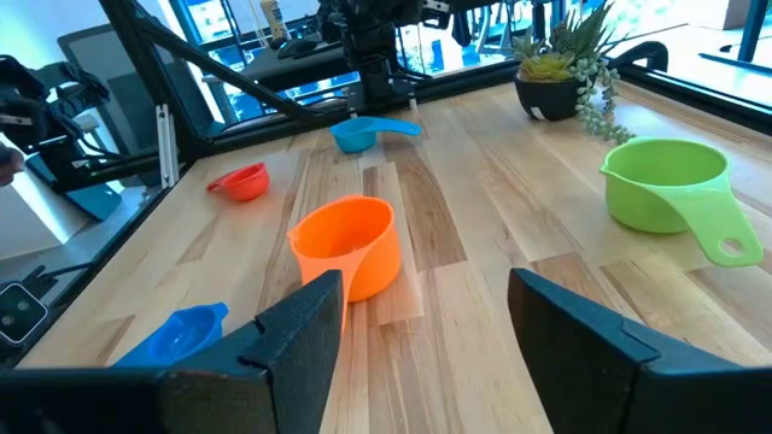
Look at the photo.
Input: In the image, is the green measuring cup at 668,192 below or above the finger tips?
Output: The green measuring cup at 668,192 appears above the finger tips in the image.
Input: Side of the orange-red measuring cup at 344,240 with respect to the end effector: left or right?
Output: Hmm, left.
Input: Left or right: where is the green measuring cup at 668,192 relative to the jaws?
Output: Pretty sure it's right.
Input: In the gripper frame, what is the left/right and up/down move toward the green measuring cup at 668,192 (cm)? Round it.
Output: In the tool frame, pointing the fingers straight at the green measuring cup at 668,192 calls for a shift of 18 cm to the right and 2 cm down.
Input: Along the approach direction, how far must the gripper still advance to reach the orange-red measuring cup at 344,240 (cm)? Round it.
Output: Still 22 cm.
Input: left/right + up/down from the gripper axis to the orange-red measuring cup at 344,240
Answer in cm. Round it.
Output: Shift 5 cm to the left and 8 cm down.
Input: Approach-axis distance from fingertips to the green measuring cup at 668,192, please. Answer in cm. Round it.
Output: About 16 cm.
